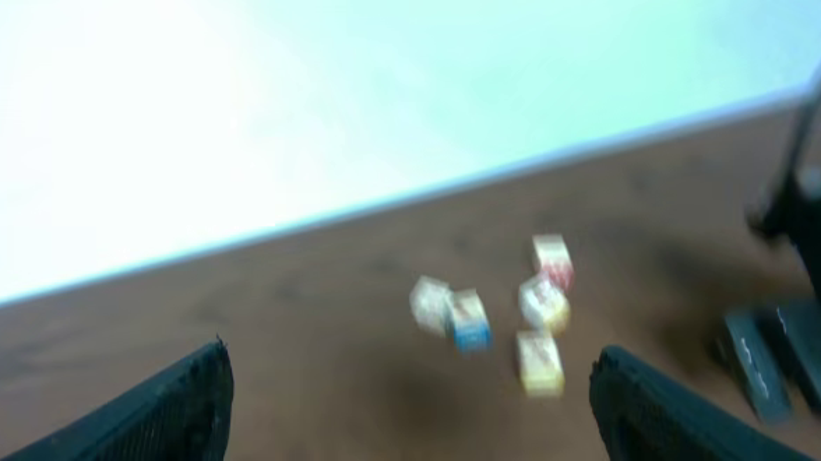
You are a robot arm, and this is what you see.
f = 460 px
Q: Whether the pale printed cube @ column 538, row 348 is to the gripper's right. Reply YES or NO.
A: YES
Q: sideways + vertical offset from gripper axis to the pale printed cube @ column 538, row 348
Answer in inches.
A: right: 4 inches / down: 8 inches
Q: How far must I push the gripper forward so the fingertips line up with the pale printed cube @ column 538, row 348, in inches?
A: ~9 inches
